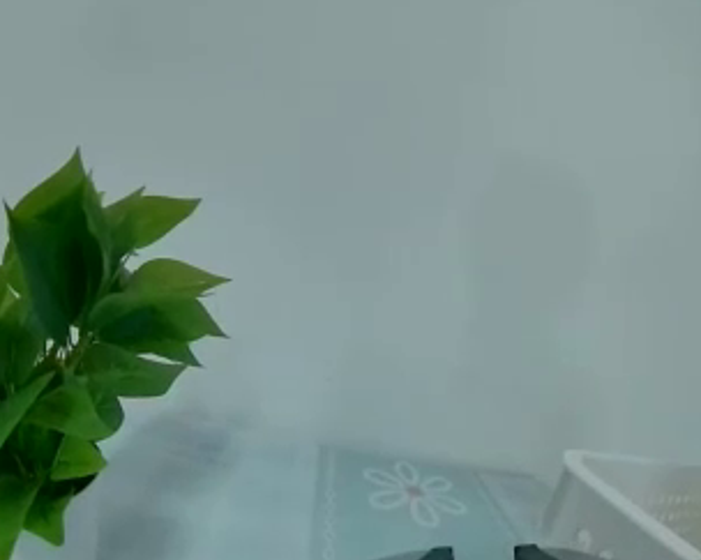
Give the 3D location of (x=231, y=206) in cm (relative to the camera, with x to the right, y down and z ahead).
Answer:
(-17.3, -10.9, 54.7)

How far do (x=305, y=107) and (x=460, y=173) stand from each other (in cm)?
25.2

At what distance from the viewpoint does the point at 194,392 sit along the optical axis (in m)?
0.545

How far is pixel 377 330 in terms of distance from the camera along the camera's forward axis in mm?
549

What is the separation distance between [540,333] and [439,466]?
0.307 metres

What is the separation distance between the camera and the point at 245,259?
548 millimetres

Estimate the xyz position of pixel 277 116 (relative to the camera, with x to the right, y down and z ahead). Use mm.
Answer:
(-114, -241, 546)

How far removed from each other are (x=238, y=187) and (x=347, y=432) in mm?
408

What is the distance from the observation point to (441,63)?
54.5 cm

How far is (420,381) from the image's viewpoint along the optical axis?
1.806ft

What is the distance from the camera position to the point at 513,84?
1.786 feet

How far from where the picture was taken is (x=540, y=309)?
548mm

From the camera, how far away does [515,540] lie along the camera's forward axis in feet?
1.167

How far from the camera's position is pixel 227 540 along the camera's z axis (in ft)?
1.013

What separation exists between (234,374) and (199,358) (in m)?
0.058

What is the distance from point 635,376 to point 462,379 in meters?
0.407

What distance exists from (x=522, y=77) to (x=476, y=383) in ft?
1.787

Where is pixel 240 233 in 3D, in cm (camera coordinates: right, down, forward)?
(-15.9, -6.9, 54.7)
